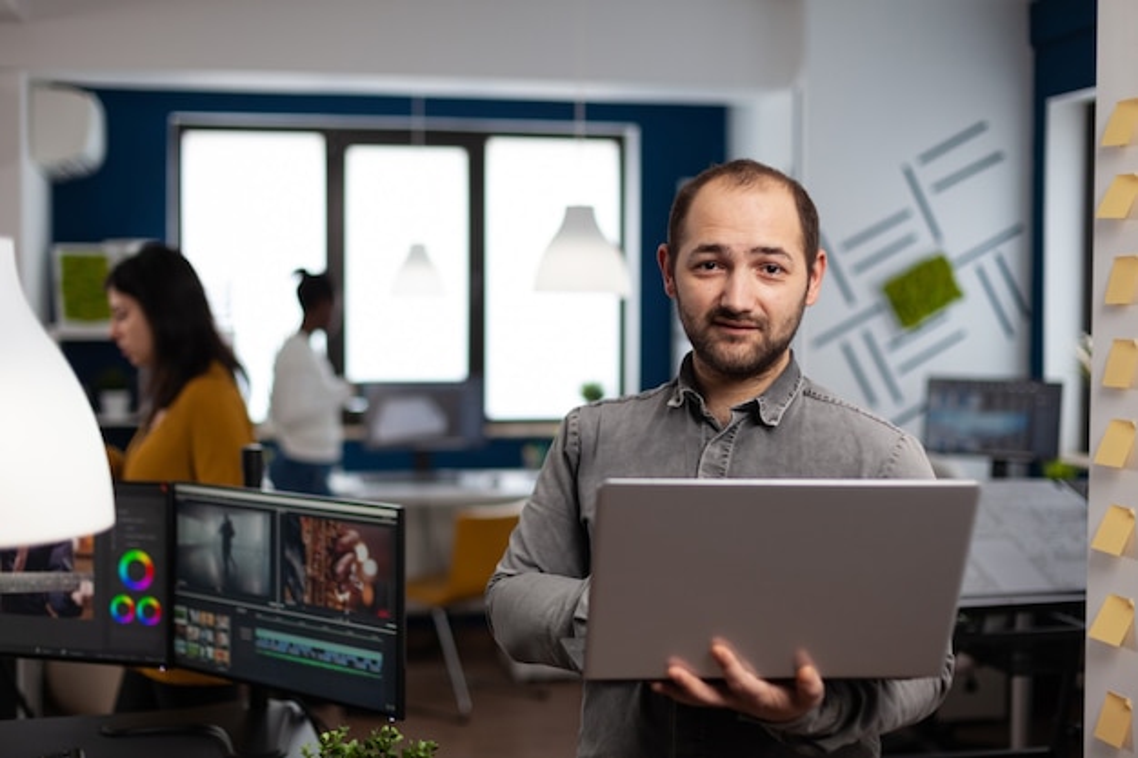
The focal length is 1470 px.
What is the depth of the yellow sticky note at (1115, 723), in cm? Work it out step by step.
Edge pixels: (1112, 692), (1112, 747)
True span ≈ 8.7 cm
Span in the image = 747 - 692 = 55 px
Distance from the camera = focal length × true span / span in the image = 1470 × 8.7 / 55 = 232.5 cm
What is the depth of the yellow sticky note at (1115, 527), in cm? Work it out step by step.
Edge pixels: (1124, 506), (1106, 554)
True span ≈ 8.0 cm
Span in the image = √((1124 - 1106)² + (554 - 506)²) = 51 px
Distance from the camera = focal length × true span / span in the image = 1470 × 8.0 / 51 = 230.6 cm
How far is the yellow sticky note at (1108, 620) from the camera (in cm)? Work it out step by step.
Edge pixels: (1122, 596), (1104, 644)
True span ≈ 8.1 cm
Span in the image = √((1122 - 1104)² + (644 - 596)²) = 51 px
Distance from the camera = focal length × true span / span in the image = 1470 × 8.1 / 51 = 233.5 cm
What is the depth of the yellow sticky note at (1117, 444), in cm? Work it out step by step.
Edge pixels: (1127, 419), (1108, 467)
True span ≈ 8.0 cm
Span in the image = √((1127 - 1108)² + (467 - 419)²) = 52 px
Distance from the camera = focal length × true span / span in the image = 1470 × 8.0 / 52 = 226.2 cm
